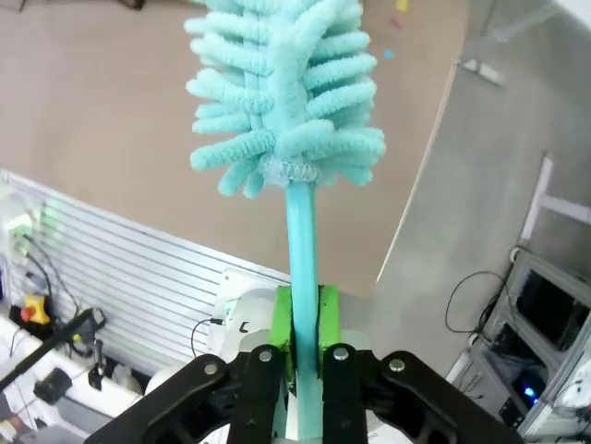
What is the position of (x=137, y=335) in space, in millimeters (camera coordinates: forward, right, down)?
(825, -438, 301)

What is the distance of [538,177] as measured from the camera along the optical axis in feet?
4.329

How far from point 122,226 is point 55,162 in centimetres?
23.6

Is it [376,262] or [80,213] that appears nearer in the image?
[376,262]

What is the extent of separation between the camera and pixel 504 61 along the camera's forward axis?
1215mm

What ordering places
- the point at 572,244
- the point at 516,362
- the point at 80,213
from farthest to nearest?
the point at 572,244, the point at 516,362, the point at 80,213

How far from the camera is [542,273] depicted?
1.125 metres

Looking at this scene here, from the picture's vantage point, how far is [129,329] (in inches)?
32.41

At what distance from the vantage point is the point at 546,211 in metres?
1.366

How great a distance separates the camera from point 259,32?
0.317 ft

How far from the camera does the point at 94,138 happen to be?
22.10 inches

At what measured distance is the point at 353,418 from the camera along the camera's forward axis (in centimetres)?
7.5

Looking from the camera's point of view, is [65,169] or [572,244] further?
[572,244]

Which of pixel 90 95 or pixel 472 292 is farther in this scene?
pixel 472 292

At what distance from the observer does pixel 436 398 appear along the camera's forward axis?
81 mm

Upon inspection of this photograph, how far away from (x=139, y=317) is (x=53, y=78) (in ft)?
2.095

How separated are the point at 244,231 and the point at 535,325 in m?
1.528

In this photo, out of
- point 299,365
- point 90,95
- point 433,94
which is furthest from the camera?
point 90,95

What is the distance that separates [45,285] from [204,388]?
3.409ft

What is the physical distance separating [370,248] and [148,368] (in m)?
0.731

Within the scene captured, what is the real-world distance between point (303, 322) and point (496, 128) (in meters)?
1.580

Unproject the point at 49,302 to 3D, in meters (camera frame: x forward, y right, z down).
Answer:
(0.824, -0.766, 0.237)

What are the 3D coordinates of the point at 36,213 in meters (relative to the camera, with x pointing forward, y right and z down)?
(0.759, -0.745, -0.040)
